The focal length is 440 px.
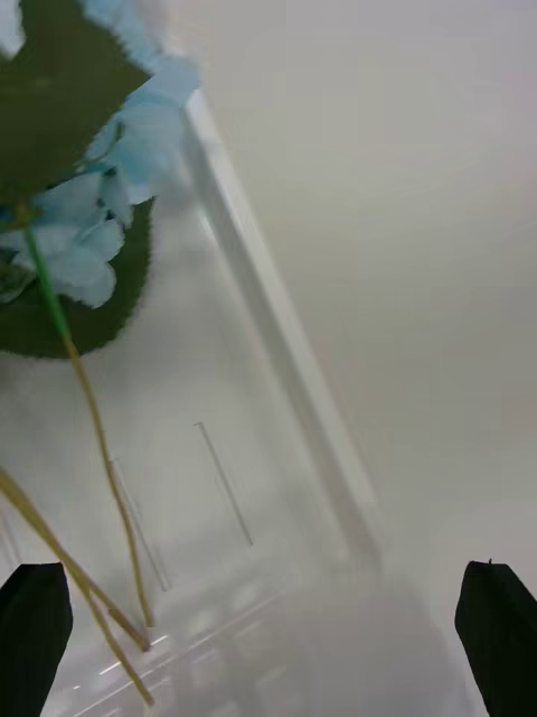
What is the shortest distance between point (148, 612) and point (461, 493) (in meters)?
0.210

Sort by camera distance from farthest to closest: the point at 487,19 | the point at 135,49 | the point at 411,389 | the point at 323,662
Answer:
the point at 487,19
the point at 411,389
the point at 323,662
the point at 135,49

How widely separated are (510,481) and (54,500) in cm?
29.4

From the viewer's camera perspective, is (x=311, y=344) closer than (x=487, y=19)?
Yes

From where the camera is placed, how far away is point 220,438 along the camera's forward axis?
252 mm

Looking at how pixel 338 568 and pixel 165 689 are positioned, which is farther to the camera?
pixel 338 568

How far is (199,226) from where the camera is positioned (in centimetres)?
26.9

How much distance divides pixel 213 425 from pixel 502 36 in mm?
409

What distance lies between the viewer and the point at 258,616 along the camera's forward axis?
24.2 cm

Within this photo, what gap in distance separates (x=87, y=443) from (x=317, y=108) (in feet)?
0.893

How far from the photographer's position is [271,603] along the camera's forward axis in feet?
0.801

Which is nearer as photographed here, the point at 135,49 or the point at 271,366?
the point at 135,49

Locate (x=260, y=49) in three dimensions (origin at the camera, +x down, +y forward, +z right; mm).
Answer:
(-219, 308, -4)

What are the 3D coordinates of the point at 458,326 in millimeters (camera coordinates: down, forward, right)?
(-23, 315, 138)

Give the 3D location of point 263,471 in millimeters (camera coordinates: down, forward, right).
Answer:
(65, 255, -1)

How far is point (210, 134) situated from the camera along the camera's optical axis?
0.810 feet

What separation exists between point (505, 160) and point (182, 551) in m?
0.374

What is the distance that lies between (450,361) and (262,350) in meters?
0.140

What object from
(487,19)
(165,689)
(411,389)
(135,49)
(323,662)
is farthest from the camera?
(487,19)

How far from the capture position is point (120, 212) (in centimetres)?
21.8

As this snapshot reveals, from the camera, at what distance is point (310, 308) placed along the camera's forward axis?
11.33 inches

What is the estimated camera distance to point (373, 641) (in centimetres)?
26.5

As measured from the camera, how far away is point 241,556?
245 mm
